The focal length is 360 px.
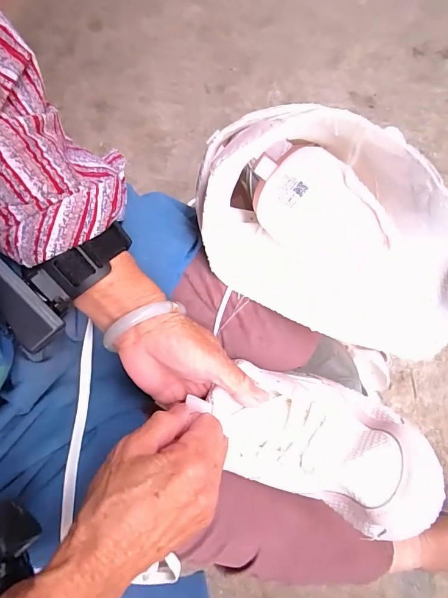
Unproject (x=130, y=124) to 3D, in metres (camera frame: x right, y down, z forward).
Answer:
(-0.209, -0.392, 0.806)

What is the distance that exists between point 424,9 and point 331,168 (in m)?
0.938

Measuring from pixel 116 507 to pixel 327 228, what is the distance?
0.238 meters

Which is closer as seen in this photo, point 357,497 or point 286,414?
point 357,497

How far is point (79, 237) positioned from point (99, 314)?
60 mm

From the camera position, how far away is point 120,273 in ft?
0.888

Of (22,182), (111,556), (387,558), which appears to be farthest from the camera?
(387,558)

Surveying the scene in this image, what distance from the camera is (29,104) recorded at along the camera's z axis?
0.815ft

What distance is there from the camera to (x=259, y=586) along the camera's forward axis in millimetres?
610

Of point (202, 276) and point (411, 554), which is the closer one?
point (202, 276)

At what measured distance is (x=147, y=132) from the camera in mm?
805

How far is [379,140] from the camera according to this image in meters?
0.237

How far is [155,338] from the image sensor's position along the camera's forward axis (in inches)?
10.75

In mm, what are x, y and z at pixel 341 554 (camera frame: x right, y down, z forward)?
(122, 264, 388)

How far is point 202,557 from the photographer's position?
0.309 m

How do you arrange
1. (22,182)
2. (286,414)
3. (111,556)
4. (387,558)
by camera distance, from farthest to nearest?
(387,558), (286,414), (22,182), (111,556)

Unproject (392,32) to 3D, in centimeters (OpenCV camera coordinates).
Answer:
(39.5, -62.5, 82.0)

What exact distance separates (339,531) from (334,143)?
380 millimetres

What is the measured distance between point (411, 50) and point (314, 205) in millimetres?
813

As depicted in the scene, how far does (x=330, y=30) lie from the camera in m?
0.798

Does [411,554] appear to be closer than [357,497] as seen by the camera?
No

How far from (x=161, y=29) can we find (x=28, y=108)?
0.793 meters

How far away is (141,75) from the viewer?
2.692ft
